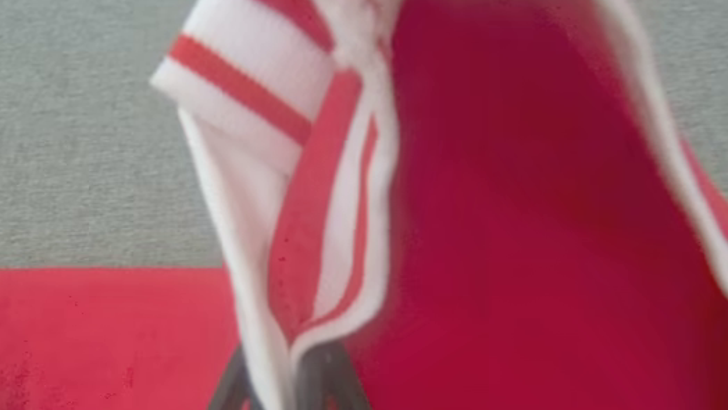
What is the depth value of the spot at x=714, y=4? Maybe 0.259m.
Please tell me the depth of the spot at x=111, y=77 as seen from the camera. Its depth is about 0.275m.
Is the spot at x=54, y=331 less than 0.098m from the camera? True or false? false
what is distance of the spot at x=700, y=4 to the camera The camera is 0.260m from the spot at x=700, y=4.
